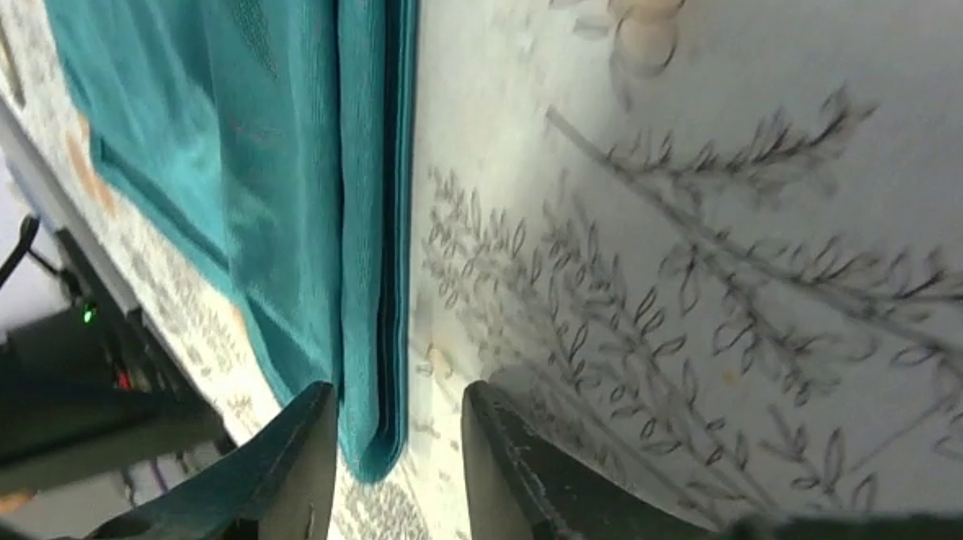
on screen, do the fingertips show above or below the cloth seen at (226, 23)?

The fingertips appear below the cloth seen at (226, 23) in the image.

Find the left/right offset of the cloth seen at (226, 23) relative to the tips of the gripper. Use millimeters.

About 40 mm to the left.

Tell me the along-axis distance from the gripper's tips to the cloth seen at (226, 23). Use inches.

About 2.9 in.

